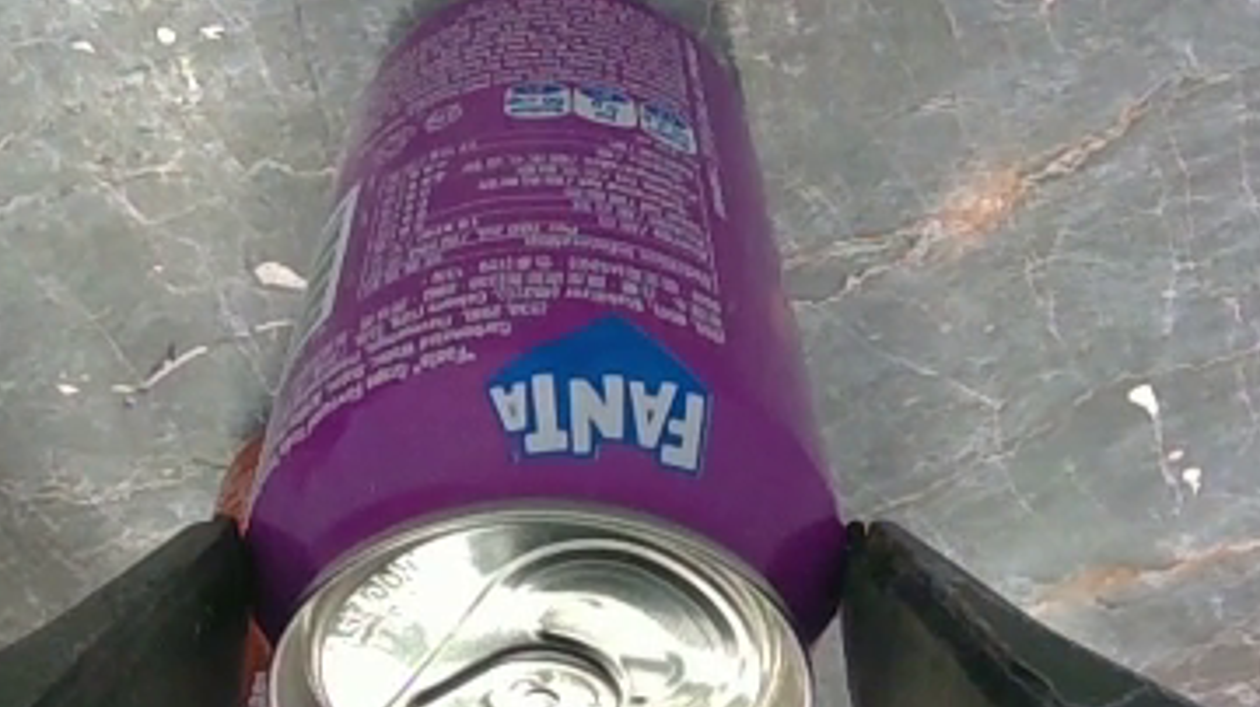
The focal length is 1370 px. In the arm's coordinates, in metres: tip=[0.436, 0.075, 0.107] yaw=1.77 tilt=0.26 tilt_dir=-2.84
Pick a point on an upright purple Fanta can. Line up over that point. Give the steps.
Upright purple Fanta can: pixel (523, 323)
Spot straight below the gripper: (542, 568)
Offset right in the image ≈ -0.002 m
Offset up in the image ≈ 0.030 m
Image right, in the arm's axes = (cos(yaw), sin(yaw)) = (cos(1.77), sin(1.77)) = (-0.198, 0.980)
Image up, in the arm's axes = (-sin(yaw), cos(yaw)) = (-0.980, -0.198)
Move = offset right × image right + offset up × image up = -0.002 × (-0.198, 0.980) + 0.030 × (-0.980, -0.198) = (-0.029, -0.008) m
Goal = tip + move = (0.436, 0.075) + (-0.029, -0.008) = (0.407, 0.067) m
Distance to move = √((-0.029)² + (-0.008)²) = 0.030 m
Already lined up (within 0.02 m)? 0.030 ≥ 0.02, so no
